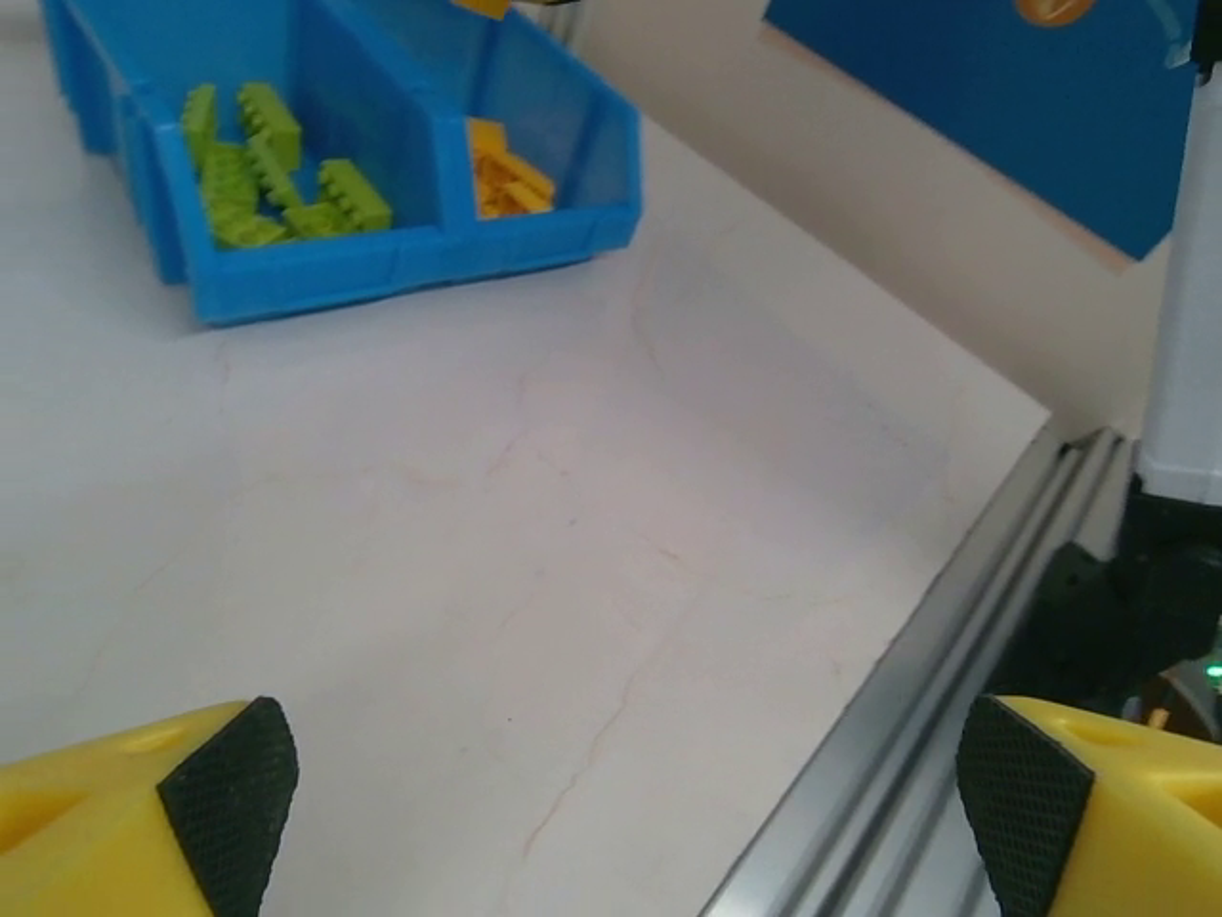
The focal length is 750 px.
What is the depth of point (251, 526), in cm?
34.2
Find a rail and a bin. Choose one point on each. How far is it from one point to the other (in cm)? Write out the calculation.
Rail: pixel (917, 667), depth ≈ 42.2 cm
Bin: pixel (346, 268), depth ≈ 41.8 cm
Gap in the image plane ≈ 39.2 cm
Depth gap = 42.2 - 41.8 = 0.4 cm
Distance = sqrt(gap in the image plane^2 + depth gap^2) = sqrt(39.2^2 + 0.4^2) = 39.2 cm
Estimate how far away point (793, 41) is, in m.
0.730
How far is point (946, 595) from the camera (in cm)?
46.9
